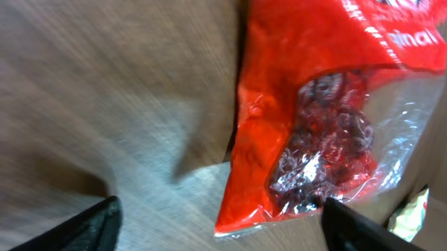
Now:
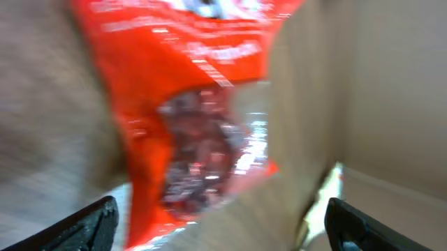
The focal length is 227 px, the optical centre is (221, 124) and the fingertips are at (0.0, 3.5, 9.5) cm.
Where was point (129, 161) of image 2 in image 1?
[237, 139]
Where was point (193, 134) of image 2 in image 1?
[320, 123]
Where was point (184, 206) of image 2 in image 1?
[286, 199]
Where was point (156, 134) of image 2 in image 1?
[275, 116]
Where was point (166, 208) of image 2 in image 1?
[270, 195]
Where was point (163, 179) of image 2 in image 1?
[274, 165]
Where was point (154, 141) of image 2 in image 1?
[268, 123]
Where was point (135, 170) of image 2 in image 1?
[241, 149]
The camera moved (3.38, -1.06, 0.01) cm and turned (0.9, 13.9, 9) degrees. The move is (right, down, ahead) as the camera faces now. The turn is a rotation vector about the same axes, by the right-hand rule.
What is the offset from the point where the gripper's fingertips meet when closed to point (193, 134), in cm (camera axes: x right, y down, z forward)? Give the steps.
In image 1: (320, 123)
Lens distortion: small
With the camera's turn undone = (320, 123) rotated by (-0.9, -13.9, -9) degrees = (259, 116)
Shift in x = 259 - 193 = 66 px
Pixels from centre = 259 - 221 = 38 px
Depth = (focal length · move right - pixels from centre · move ahead) / shift = (227 · 3.38 - 38 · 0.01) / 66 = (767.26 - 0.38) / 66 = 766.88 / 66 = 11.6 cm
Right of the camera = (x - centre x) · depth / focal length = (193 - 221) · 11.6 / 227 = -1.4 cm
Down from the camera = (y - centre y) · depth / focal length = (134 - 124) · 11.6 / 227 = 0.5 cm
Offset = (right, down, depth) - fingertips = (-1.4, 0.5, 11.6) - (0.0, 3.5, 9.5) = (-1.4, -3.0, 2.1) cm
Between the fingers? no
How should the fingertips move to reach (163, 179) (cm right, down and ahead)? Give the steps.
In image 1: (274, 165)
Lens distortion: small
With the camera's turn undone = (274, 165) rotated by (-0.9, -13.9, -9) degrees = (224, 163)
Shift in x = 224 - 163 = 61 px
Pixels from centre = 224 - 221 = 3 px
Depth = (focal length · move right - pixels from centre · move ahead) / shift = (227 · 3.38 - 3 · 0.01) / 61 = (767.26 - 0.03) / 61 = 767.23 / 61 = 12.6 cm
Right of the camera = (x - centre x) · depth / focal length = (163 - 221) · 12.6 / 227 = -3.2 cm
Down from the camera = (y - centre y) · depth / focal length = (179 - 124) · 12.6 / 227 = 3.1 cm
Offset = (right, down, depth) - fingertips = (-3.2, 3.1, 12.6) - (0.0, 3.5, 9.5) = (-3.2, -0.4, 3.1) cm
Between the fingers? no
